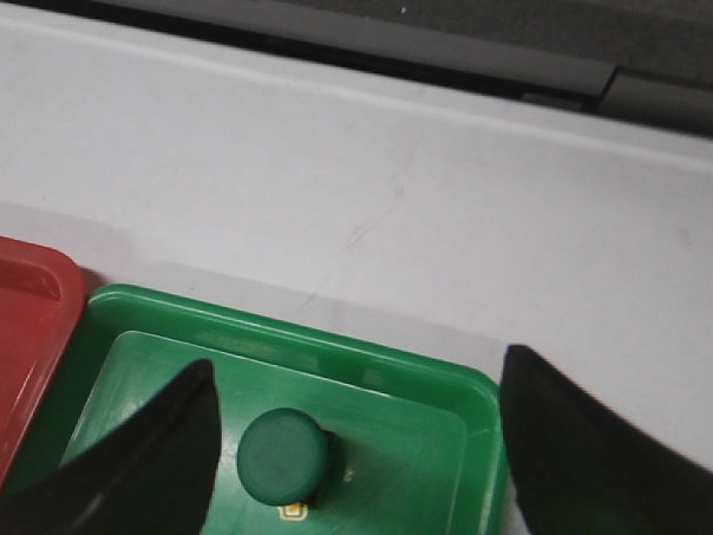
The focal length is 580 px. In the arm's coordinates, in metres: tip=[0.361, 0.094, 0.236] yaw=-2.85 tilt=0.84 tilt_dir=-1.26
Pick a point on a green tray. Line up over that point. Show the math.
Green tray: at (416, 422)
Going straight down, the gripper lands at: (379, 489)
Error right in the picture ≈ 0.021 m
Error up in the picture ≈ 0.032 m
Picture right, in the arm's axes = (cos(yaw), sin(yaw)) = (cos(-2.85), sin(-2.85)) = (-0.958, -0.287)
Picture up, in the arm's axes = (-sin(yaw), cos(yaw)) = (0.287, -0.958)
Move = error right * picture right + error up * picture up = 0.021 * (-0.958, -0.287) + 0.032 * (0.287, -0.958) = (-0.011, -0.037) m
Goal = tip + move = (0.361, 0.094) + (-0.011, -0.037) = (0.350, 0.057) m
Length of the move = sqrt((-0.011)^2 + (-0.037)^2) = 0.039 m
Lined up already (within 0.02 m)? 0.039 >= 0.02, so no
